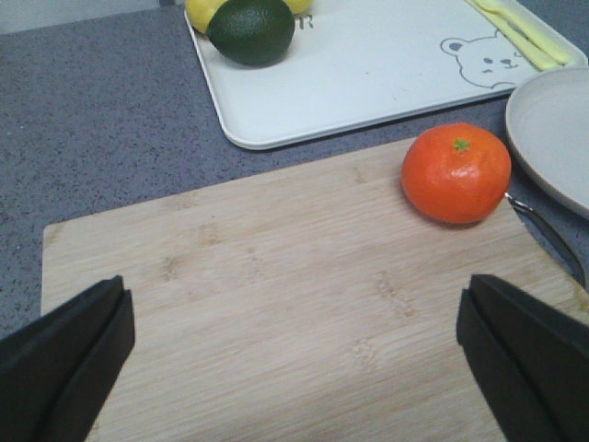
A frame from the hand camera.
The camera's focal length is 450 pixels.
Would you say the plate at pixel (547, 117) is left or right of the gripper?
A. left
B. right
B
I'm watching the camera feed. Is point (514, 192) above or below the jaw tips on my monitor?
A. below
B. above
B
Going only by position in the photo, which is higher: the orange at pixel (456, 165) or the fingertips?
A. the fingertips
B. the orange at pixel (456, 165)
B
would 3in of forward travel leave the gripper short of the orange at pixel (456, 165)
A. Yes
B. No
A
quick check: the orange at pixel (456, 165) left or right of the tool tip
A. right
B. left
A
